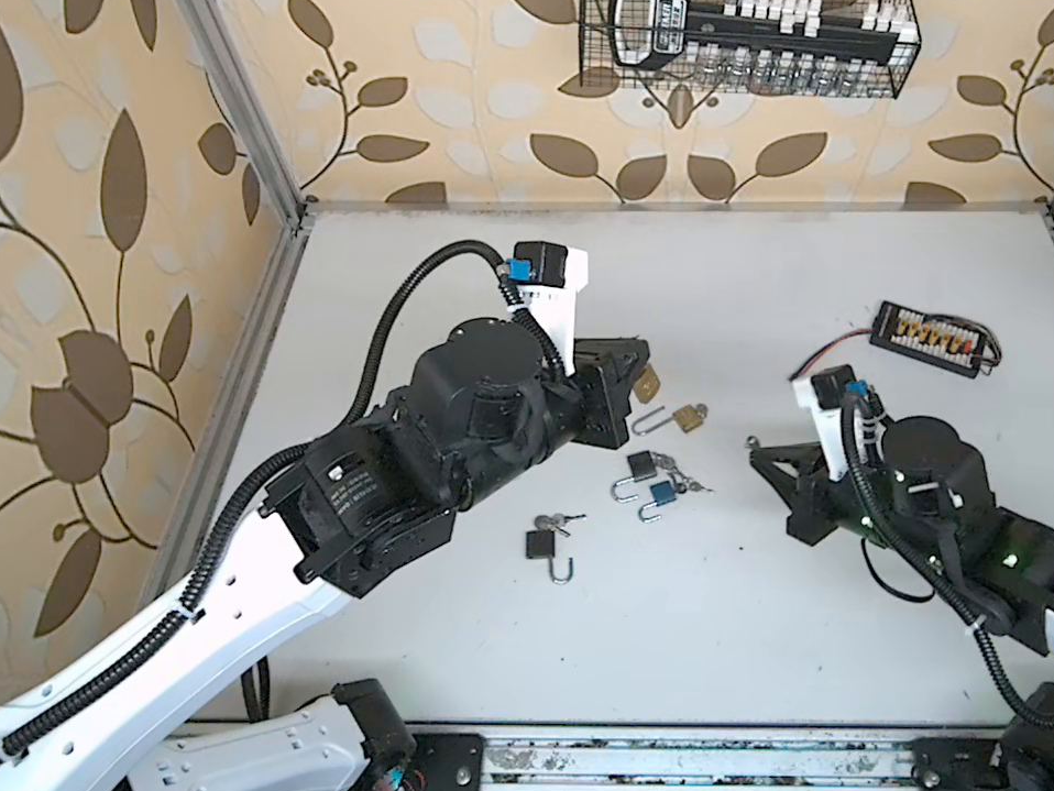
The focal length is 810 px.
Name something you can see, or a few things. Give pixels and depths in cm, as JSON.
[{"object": "back wire basket", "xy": [778, 15], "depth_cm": 84.0}, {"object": "black socket holder rail", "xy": [649, 31], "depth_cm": 87.5}, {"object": "black padlock open shackle", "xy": [539, 544], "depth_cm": 89.8}]
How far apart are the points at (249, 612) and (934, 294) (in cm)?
96.4
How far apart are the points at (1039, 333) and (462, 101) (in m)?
0.838
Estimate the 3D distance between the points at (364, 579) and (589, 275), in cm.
24.3
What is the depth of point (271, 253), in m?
1.247
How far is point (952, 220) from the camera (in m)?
1.233
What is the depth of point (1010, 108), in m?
1.132
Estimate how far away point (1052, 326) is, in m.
1.090
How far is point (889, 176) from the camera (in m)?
1.222
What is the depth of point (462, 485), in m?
0.489
